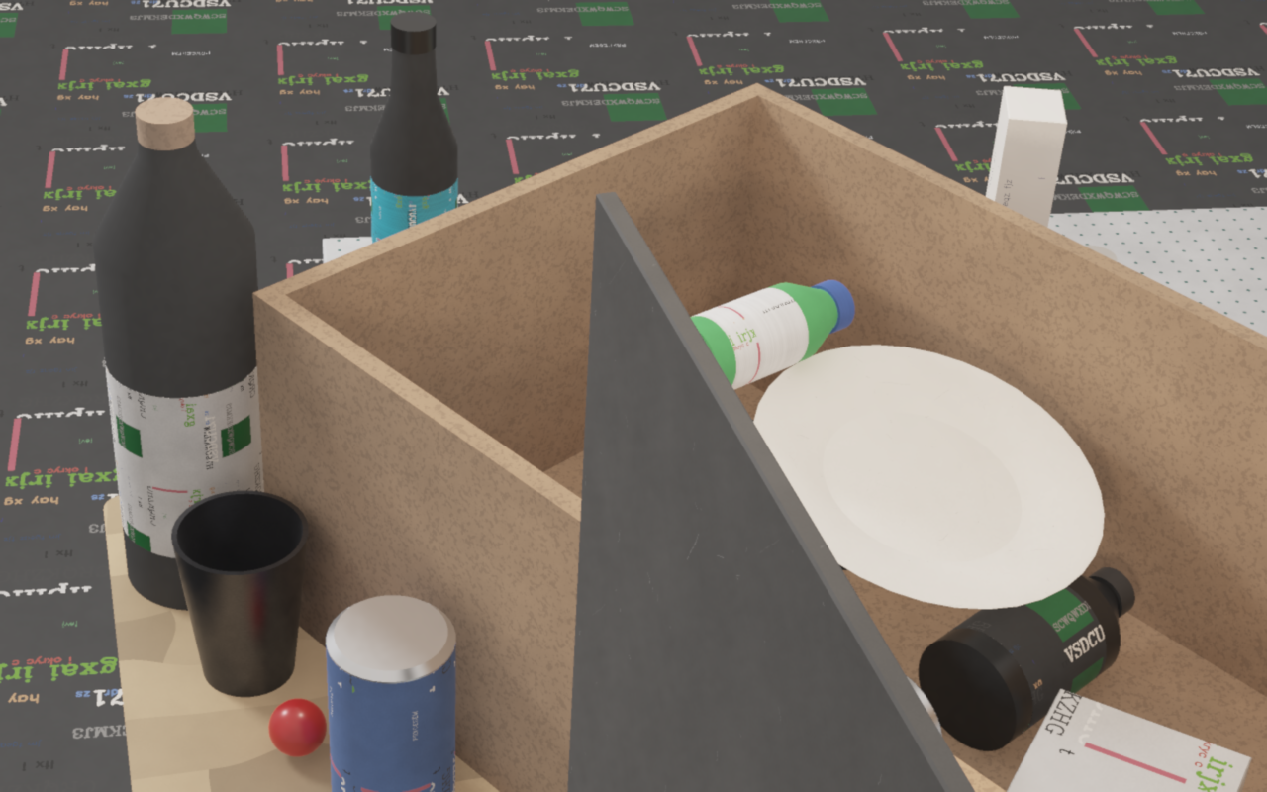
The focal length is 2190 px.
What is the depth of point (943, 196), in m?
1.325
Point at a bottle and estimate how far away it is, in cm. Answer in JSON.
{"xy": [1023, 658], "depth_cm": 120.8}
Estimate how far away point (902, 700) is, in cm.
61.6
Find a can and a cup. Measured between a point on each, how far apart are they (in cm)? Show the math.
Can: pixel (392, 697), depth ≈ 109.7 cm
Cup: pixel (243, 604), depth ≈ 119.6 cm
Gap across the image ≈ 10.0 cm
Depth gap = 119.6 - 109.7 = 9.9 cm
Distance = √(gap across the image² + depth gap²) = √(10.0² + 9.9²) = 14.1 cm
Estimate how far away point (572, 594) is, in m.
1.069
